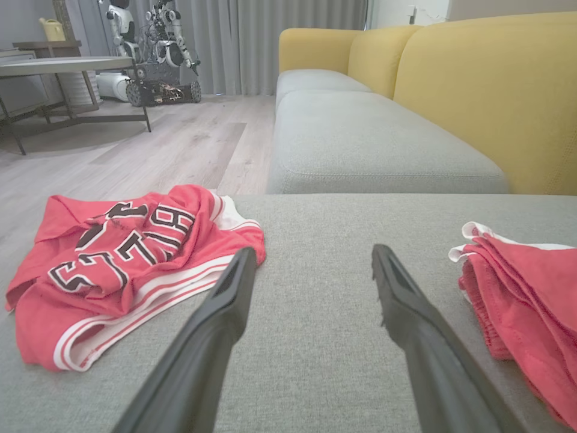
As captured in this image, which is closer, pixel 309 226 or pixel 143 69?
pixel 309 226

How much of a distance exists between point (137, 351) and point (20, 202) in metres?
1.415

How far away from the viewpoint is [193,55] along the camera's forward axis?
3.213 m

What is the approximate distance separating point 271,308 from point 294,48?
2883 millimetres

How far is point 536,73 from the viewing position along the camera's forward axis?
62.4 cm

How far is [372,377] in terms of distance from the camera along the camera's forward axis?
194mm

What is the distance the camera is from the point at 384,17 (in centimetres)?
258.7

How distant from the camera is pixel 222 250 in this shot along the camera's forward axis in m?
0.303

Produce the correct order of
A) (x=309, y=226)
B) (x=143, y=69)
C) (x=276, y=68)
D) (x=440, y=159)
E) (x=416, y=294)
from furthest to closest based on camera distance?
(x=276, y=68) > (x=143, y=69) > (x=440, y=159) > (x=309, y=226) > (x=416, y=294)

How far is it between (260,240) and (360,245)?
0.111 meters

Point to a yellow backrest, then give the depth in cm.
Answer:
[529,90], 64.2 cm

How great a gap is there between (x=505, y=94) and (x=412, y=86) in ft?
2.109

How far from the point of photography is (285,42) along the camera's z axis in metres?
2.668

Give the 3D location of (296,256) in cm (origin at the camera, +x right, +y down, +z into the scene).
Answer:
(0.8, 4.2, 30.9)

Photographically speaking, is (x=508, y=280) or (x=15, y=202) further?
(x=15, y=202)

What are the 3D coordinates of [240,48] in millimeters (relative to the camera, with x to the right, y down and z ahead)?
(-529, -1886, 3398)

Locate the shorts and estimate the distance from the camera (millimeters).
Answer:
(568, 309), 181 millimeters

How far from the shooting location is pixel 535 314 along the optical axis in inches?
6.69

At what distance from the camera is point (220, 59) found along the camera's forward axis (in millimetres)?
3442
